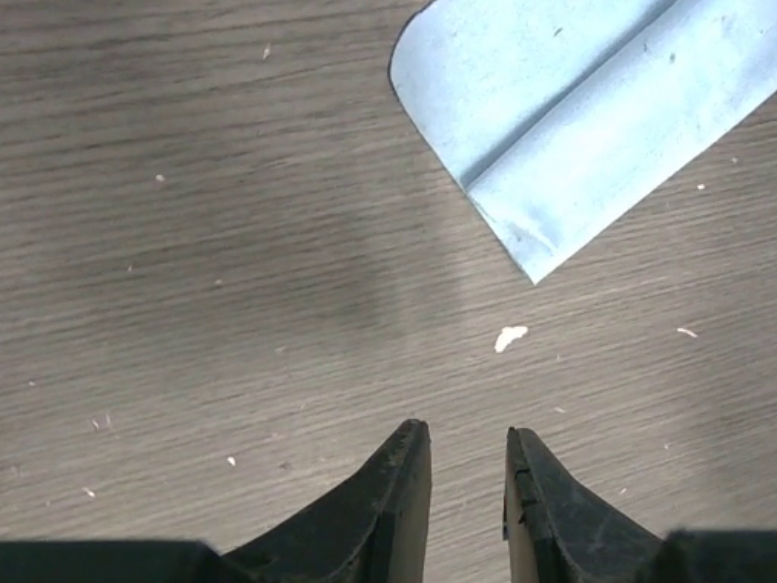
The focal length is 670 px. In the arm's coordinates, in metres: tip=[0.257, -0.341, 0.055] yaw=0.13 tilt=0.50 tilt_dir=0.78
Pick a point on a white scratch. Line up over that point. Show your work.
White scratch: pixel (515, 332)
Where the gripper would land: (409, 351)
Offset right in the image ~ 0.031 m
Offset up in the image ~ -0.001 m
Image right, in the arm's axes = (cos(yaw), sin(yaw)) = (cos(0.13), sin(0.13)) = (0.992, 0.130)
Image up, in the arm's axes = (-sin(yaw), cos(yaw)) = (-0.130, 0.992)
Move = offset right * image right + offset up * image up = 0.031 * (0.992, 0.130) + (-0.001) * (-0.130, 0.992) = (0.031, 0.003) m
Target = tip + move = (0.257, -0.341) + (0.031, 0.003) = (0.288, -0.338) m
Length of the move = sqrt(0.031**2 + 0.003**2) = 0.031 m
Already lined up (within 0.02 m)? 0.031 >= 0.02, so no
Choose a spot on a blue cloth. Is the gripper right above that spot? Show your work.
Blue cloth: pixel (573, 86)
Where the gripper would land: (409, 351)
Offset right in the image ~ 0.042 m
Offset up in the image ~ 0.065 m
Image right, in the arm's axes = (cos(yaw), sin(yaw)) = (cos(0.13), sin(0.13)) = (0.992, 0.130)
Image up, in the arm's axes = (-sin(yaw), cos(yaw)) = (-0.130, 0.992)
Move = offset right * image right + offset up * image up = 0.042 * (0.992, 0.130) + 0.065 * (-0.130, 0.992) = (0.033, 0.070) m
Target = tip + move = (0.257, -0.341) + (0.033, 0.070) = (0.290, -0.271) m
Length of the move = sqrt(0.033**2 + 0.070**2) = 0.077 m
Lined up (within 0.02 m)? 0.077 >= 0.02, so no
